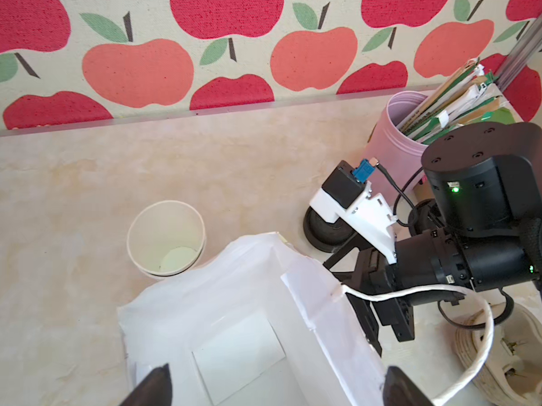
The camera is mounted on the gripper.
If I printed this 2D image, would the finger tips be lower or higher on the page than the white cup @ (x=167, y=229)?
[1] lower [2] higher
1
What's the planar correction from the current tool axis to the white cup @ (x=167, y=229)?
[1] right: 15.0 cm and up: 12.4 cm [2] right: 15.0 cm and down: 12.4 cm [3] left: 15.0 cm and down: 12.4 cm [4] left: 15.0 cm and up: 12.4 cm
3
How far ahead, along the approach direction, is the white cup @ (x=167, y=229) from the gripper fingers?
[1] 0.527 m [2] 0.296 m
2
